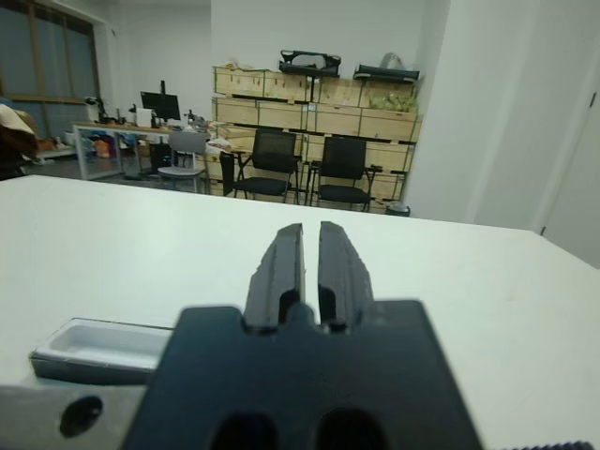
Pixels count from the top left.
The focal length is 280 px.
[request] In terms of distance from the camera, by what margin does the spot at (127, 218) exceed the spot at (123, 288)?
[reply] Approximately 0.19 m.
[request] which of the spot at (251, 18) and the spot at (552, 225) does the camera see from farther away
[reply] The spot at (251, 18).
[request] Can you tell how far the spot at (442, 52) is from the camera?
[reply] Approximately 2.14 m.
